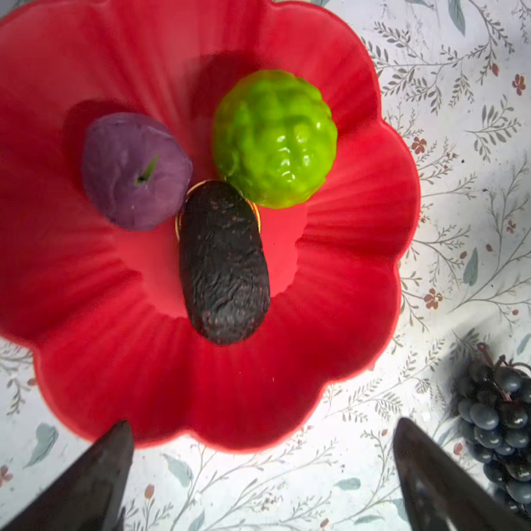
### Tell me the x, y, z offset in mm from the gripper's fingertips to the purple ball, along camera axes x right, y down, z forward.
(-60, -97, 49)

